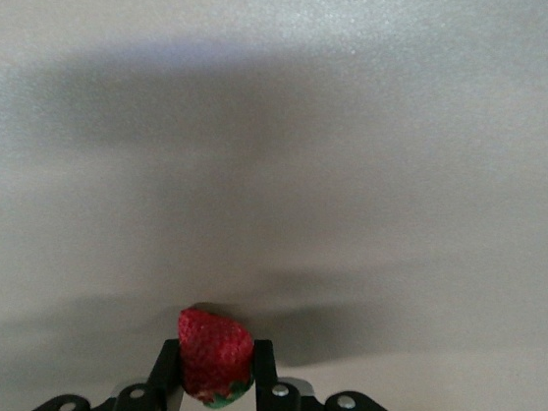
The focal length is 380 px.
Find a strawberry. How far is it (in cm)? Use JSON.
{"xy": [215, 362], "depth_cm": 14.0}
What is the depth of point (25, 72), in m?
0.13
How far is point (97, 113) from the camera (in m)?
0.13
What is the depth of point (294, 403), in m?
0.11
